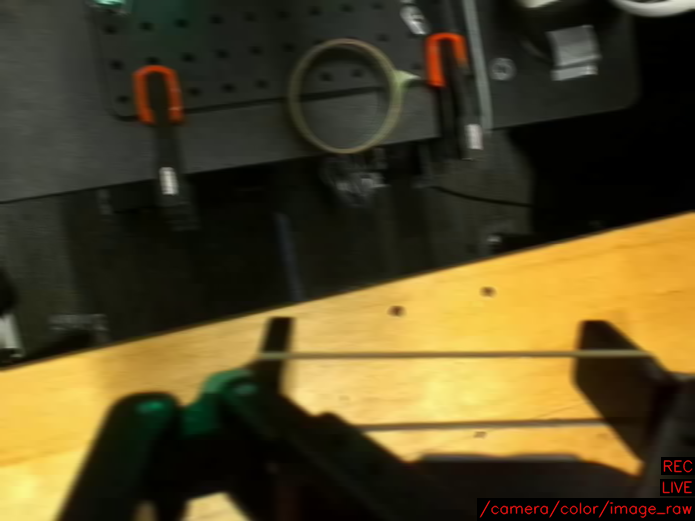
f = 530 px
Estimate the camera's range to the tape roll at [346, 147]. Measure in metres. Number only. 0.451
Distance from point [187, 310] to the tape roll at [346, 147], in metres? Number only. 0.834
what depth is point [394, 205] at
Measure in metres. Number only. 1.254
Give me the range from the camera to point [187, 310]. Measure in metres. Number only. 1.177
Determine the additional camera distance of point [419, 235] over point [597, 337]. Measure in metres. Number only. 1.122
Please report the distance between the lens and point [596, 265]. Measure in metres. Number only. 0.464
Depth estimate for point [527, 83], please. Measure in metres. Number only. 0.477
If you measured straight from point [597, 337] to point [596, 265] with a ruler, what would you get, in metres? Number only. 0.347
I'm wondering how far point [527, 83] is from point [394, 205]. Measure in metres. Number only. 0.779
